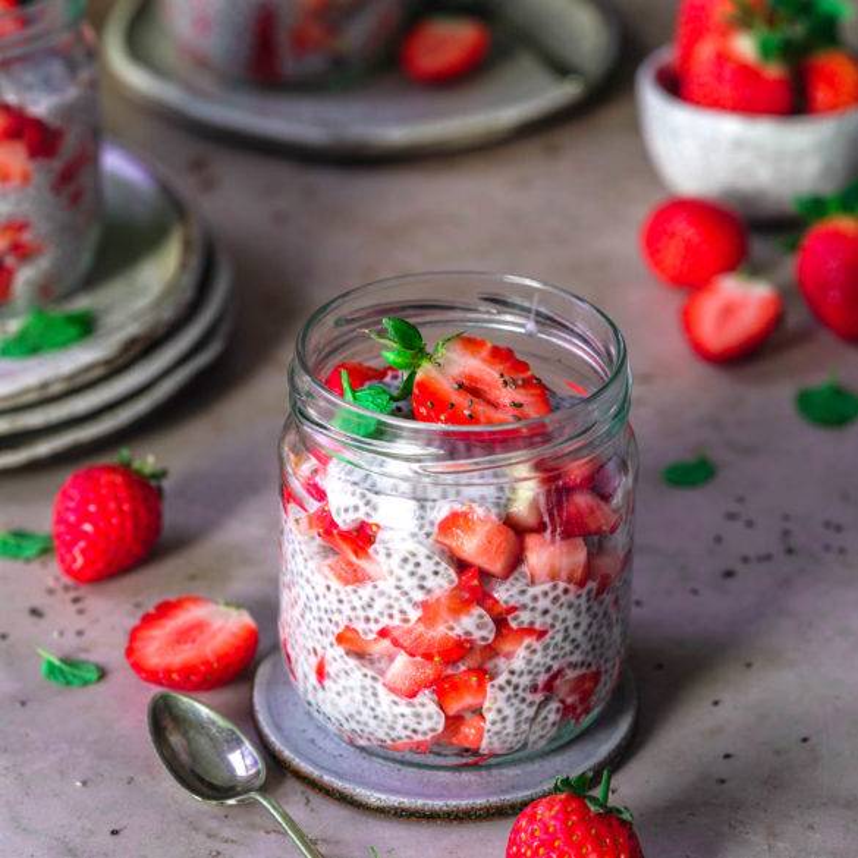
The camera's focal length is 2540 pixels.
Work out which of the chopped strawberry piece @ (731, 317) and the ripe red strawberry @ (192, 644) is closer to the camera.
Looks like the ripe red strawberry.
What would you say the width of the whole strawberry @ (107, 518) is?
Something like 2.8 centimetres.
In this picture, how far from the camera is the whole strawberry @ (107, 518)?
Approximately 65.2 centimetres.
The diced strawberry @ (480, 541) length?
It's about 1.8 centimetres long.
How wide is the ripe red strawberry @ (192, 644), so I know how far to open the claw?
Around 2.3 centimetres across.
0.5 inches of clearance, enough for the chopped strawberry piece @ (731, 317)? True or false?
False
